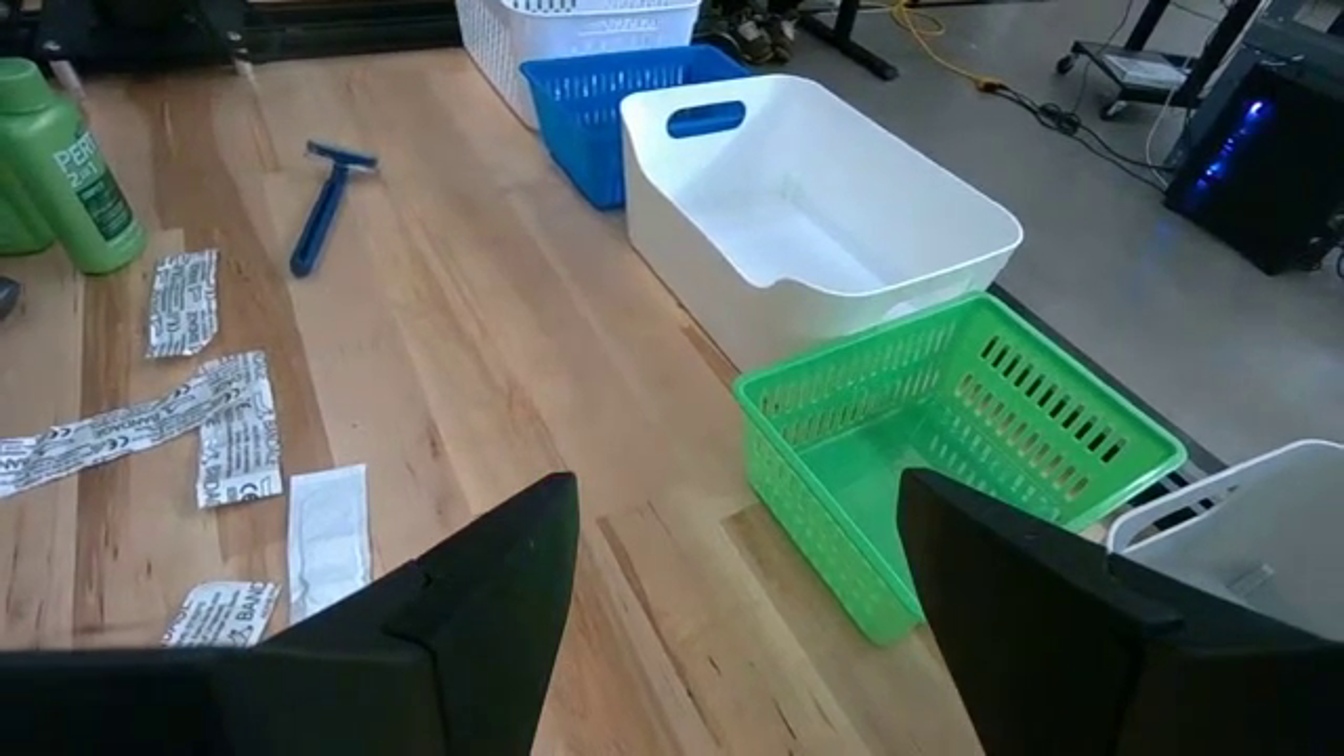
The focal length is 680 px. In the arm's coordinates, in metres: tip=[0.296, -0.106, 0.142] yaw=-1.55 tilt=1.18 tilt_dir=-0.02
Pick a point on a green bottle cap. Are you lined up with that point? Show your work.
Green bottle cap: pixel (26, 93)
Spot straight below the gripper: below the picture
Error right in the picture: about -0.296 m
Error up in the picture: about 0.233 m
Picture right, in the arm's axes = (cos(yaw), sin(yaw)) = (cos(-1.55), sin(-1.55)) = (0.021, -1.000)
Picture up, in the arm's axes = (-sin(yaw), cos(yaw)) = (1.000, 0.021)
Move = error right * picture right + error up * picture up = -0.296 * (0.021, -1.000) + 0.233 * (1.000, 0.021) = (0.227, 0.301) m
Target = tip + move = (0.296, -0.106) + (0.227, 0.301) = (0.523, 0.195) m
Distance to move = sqrt(0.227^2 + 0.301^2) = 0.377 m
Lined up (within 0.02 m)? 0.377 >= 0.02, so no
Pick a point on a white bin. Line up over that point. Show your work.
White bin: pixel (809, 232)
Spot straight below the gripper: below the picture
Error right in the picture: about 0.083 m
Error up in the picture: about 0.325 m
Picture right, in the arm's axes = (cos(yaw), sin(yaw)) = (cos(-1.55), sin(-1.55)) = (0.021, -1.000)
Picture up, in the arm's axes = (-sin(yaw), cos(yaw)) = (1.000, 0.021)
Move = error right * picture right + error up * picture up = 0.083 * (0.021, -1.000) + 0.325 * (1.000, 0.021) = (0.327, -0.076) m
Target = tip + move = (0.296, -0.106) + (0.327, -0.076) = (0.623, -0.182) m
Distance to move = sqrt(0.327^2 + (-0.076)^2) = 0.336 m
Lined up already (within 0.02 m)? 0.336 >= 0.02, so no
